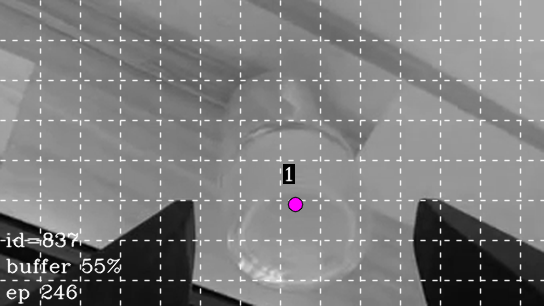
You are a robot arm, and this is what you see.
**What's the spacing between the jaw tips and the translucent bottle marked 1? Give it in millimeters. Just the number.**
6

